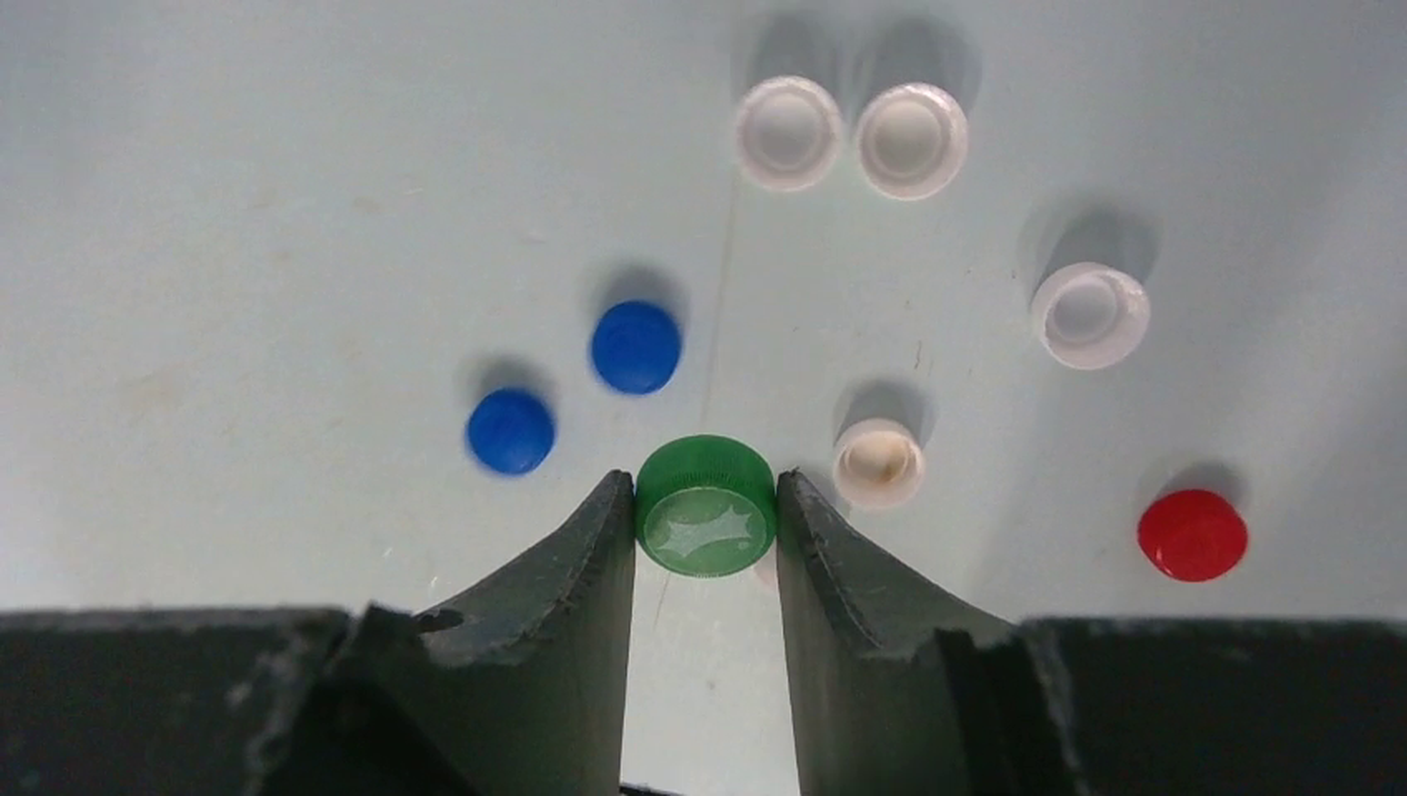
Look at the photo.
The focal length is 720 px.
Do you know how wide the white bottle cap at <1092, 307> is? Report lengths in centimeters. 3.4 cm
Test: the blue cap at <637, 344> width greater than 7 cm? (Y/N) N
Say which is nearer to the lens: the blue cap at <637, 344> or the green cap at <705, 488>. The green cap
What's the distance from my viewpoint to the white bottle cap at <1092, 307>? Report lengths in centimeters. 22.0 cm
